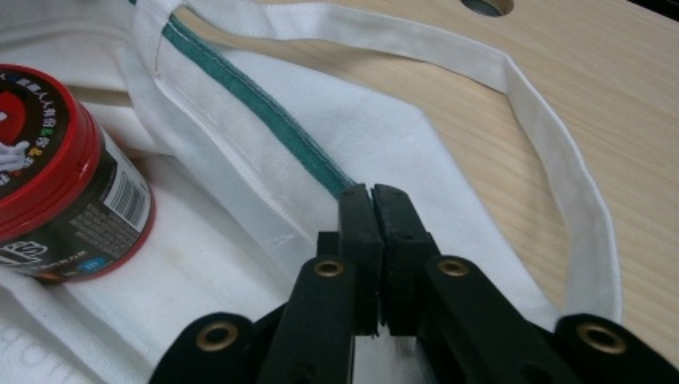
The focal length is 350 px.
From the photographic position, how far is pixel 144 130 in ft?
0.550

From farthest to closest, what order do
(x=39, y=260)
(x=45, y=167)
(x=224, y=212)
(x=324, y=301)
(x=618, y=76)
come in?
(x=618, y=76) > (x=224, y=212) > (x=39, y=260) > (x=45, y=167) > (x=324, y=301)

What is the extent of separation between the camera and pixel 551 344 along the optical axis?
5.7 centimetres

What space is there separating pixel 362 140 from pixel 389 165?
0.018 m

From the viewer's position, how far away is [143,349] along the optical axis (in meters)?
0.150

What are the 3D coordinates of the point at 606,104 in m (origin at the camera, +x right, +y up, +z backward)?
(0.194, 0.063, -0.250)

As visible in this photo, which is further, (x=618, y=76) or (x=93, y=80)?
(x=618, y=76)

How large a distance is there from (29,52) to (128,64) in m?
0.051

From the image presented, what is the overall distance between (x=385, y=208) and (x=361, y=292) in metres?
0.023

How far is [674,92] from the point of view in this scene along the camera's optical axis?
0.264 metres

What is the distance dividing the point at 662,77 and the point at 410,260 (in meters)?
0.322

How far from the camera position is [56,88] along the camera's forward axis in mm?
120

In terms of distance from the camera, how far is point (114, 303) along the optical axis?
15.8cm

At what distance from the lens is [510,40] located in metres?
0.270

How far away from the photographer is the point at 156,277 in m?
0.164

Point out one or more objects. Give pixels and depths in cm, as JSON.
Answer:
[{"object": "loose strap", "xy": [561, 168], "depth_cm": 21.1}]

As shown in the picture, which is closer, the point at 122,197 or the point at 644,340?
the point at 122,197

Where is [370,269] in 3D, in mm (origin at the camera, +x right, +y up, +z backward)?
(7, -17, -78)
